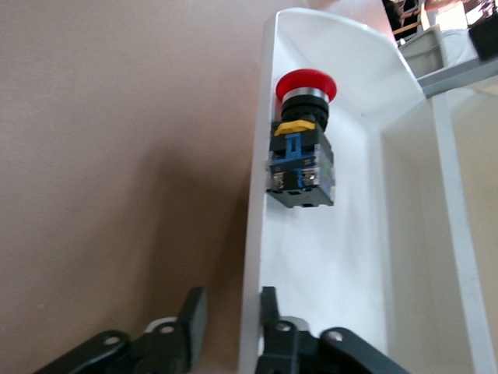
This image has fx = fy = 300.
- How should the TCP move vertically in its camera image, up or down, to point straight at the red-capped button?
- up
- Compute the lateral displacement of the red-capped button from the center of the fingertips.
- right: 41 mm
- how much further does the gripper need to advance to be level with the red-capped button
- 41 mm
